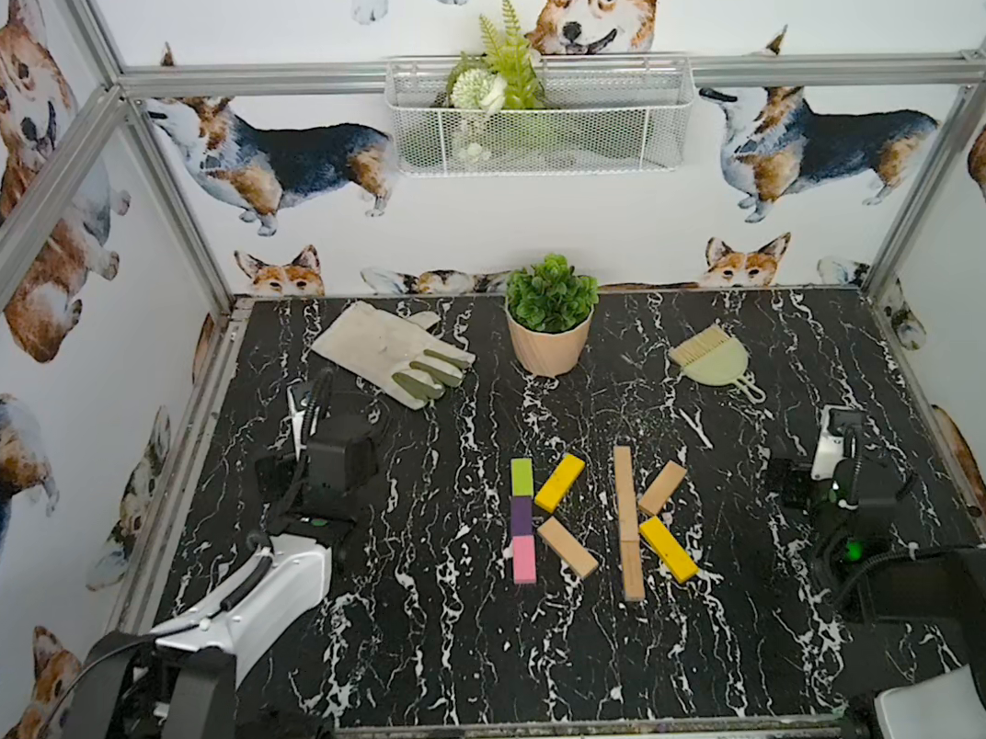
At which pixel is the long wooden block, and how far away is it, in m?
(556, 535), 0.934 m
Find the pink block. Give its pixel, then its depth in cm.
(523, 563), 89.3 cm
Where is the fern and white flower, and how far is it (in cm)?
(501, 74), 83.4 cm
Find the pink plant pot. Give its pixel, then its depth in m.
(552, 356), 1.063 m
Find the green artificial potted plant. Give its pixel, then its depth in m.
(552, 295), 1.028 m
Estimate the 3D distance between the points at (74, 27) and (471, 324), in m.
0.683
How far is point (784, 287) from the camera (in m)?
1.269
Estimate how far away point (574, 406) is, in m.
1.084
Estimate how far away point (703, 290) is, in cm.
126.9
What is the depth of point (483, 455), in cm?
102.7
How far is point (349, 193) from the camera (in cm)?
110.9
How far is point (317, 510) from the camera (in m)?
0.696
